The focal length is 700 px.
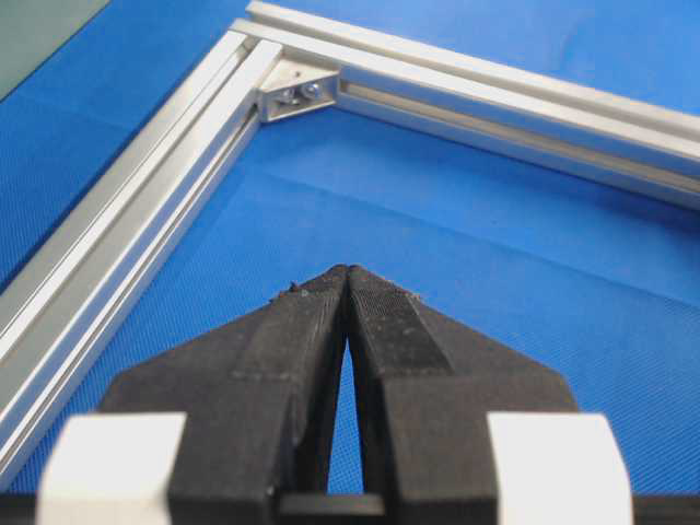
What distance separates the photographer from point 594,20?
1.319ft

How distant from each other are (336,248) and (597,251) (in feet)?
0.356

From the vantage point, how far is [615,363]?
0.253m

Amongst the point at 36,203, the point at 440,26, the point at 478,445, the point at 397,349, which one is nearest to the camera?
the point at 478,445

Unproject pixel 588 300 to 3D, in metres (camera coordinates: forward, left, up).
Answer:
(0.271, -0.098, -0.017)

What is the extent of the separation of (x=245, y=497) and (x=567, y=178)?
0.283 metres

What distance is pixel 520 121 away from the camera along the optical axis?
314mm

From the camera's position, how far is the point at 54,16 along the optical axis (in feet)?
1.223

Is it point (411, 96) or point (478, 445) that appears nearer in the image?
point (478, 445)

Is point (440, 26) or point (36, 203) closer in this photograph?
point (36, 203)

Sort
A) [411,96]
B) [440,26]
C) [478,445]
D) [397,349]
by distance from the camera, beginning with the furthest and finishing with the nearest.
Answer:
[440,26]
[411,96]
[397,349]
[478,445]

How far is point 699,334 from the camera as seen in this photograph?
263mm

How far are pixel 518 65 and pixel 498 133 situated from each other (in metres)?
0.072

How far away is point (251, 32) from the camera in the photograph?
0.335 metres

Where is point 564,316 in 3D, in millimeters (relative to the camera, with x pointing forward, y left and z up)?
(266, -87, -22)

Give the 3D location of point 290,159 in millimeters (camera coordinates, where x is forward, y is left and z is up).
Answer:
(316, 21, 45)

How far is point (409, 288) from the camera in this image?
10.72 inches

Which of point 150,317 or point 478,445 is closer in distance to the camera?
point 478,445

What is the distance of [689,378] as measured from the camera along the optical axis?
9.87 inches

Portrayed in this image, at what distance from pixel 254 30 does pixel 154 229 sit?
129 mm

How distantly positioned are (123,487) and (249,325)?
4.1 centimetres

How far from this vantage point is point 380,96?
13.10 inches

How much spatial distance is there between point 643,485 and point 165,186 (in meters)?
0.198
